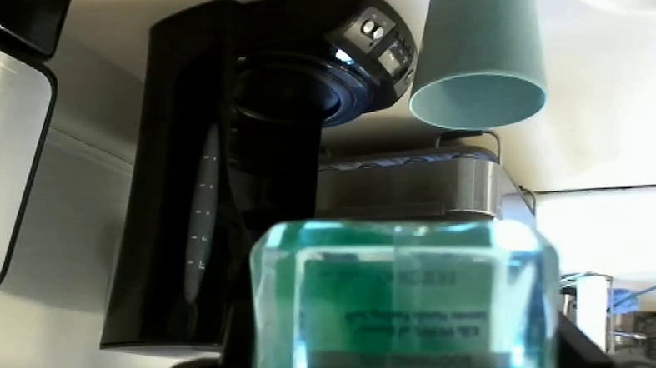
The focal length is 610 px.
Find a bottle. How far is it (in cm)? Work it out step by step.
Pixel: (408, 307)
Edge pixels: (256, 343), (553, 343)
Size in pixels = 553 − 256 = 297 px
Physical size ≈ 6.5 cm
Distance = focal length × physical size ÷ size in pixels = 610 × 6.5 ÷ 297 = 13.4 cm
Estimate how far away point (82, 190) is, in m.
0.67
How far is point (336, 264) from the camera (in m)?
0.13
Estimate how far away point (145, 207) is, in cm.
56.3
